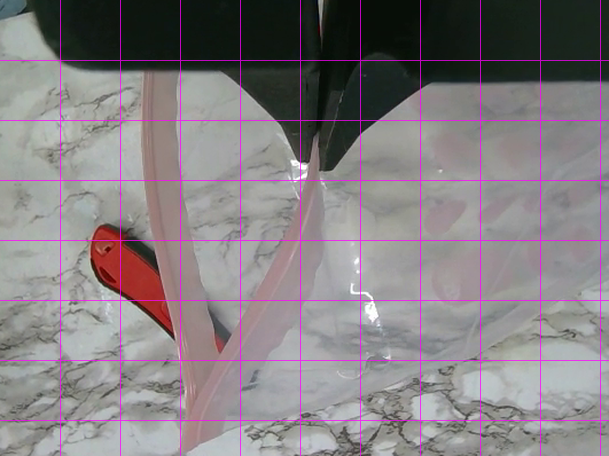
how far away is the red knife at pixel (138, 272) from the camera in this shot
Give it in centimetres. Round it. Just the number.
32
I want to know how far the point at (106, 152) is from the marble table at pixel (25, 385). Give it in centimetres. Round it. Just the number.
19
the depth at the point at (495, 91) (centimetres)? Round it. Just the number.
33
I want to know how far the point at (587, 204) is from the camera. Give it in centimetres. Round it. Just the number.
33
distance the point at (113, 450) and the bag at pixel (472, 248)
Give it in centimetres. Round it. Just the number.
31
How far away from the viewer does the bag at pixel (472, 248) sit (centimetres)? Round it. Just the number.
33
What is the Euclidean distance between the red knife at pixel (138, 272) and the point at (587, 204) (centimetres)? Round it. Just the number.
33
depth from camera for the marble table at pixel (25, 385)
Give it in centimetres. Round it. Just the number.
35
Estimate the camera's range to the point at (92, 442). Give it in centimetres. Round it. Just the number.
35
